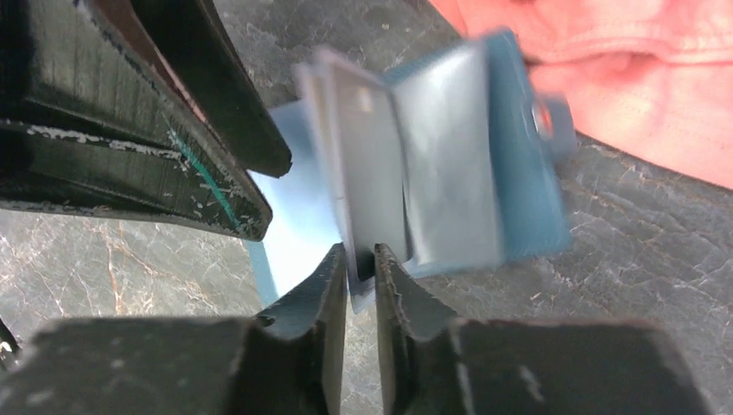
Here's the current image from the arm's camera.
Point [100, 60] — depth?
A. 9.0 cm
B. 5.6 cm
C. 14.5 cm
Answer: A
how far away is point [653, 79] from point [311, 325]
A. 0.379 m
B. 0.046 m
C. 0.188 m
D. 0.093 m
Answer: C
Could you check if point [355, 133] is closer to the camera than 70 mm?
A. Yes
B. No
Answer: B
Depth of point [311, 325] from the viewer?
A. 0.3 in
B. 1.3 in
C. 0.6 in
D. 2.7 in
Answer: D
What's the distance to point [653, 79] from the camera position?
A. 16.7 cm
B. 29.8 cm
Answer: A
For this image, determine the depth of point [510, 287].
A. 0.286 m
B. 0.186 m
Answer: B
